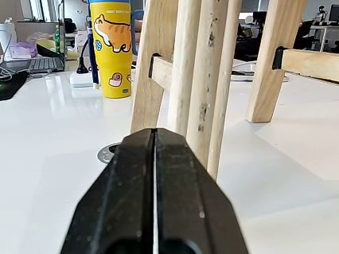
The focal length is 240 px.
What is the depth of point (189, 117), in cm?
16.7
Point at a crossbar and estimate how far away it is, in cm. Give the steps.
Position in the image: (318, 64)
Opposite edges: (313, 77), (318, 52)
Size in the image = √((318 - 313)² + (77 - 52)²) = 25 px
True size ≈ 2.5 cm
Distance from the camera = focal length · true size / size in the image = 240 · 2.5 / 25 = 24.0 cm
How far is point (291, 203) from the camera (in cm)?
20.8
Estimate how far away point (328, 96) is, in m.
0.507
